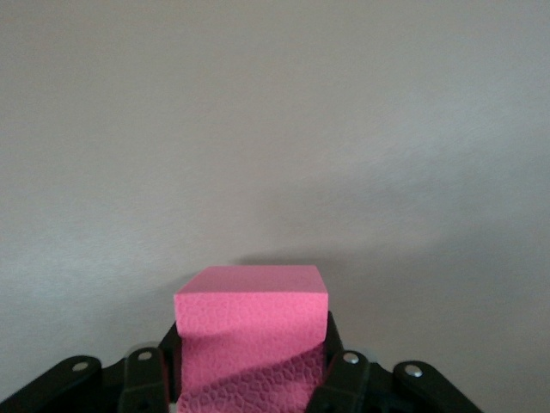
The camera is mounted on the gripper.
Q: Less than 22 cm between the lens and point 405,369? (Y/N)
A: Y
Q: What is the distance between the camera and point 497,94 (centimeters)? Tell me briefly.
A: It's 22.4 cm away.
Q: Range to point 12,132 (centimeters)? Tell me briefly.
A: Approximately 21.1 cm.
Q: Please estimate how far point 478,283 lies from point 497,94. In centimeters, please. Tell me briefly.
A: Roughly 12.8 cm.
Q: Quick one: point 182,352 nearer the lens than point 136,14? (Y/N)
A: Y
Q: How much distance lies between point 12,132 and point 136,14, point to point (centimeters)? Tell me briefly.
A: My estimate is 11.0 cm.
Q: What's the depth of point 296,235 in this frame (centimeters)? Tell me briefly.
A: Roughly 21.3 cm from the viewpoint.
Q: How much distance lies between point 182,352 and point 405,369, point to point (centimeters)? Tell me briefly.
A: The distance is about 8.3 cm.
